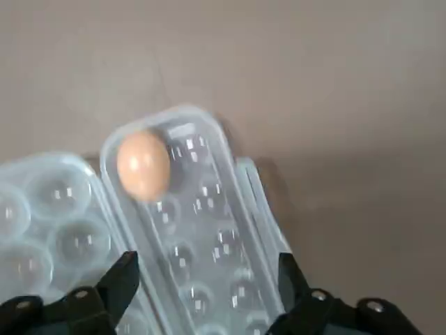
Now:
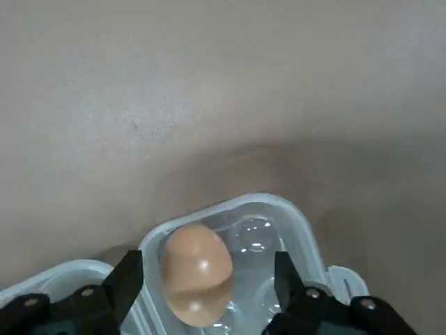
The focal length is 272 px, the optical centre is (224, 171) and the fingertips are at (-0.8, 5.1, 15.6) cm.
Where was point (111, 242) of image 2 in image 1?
[83, 148]
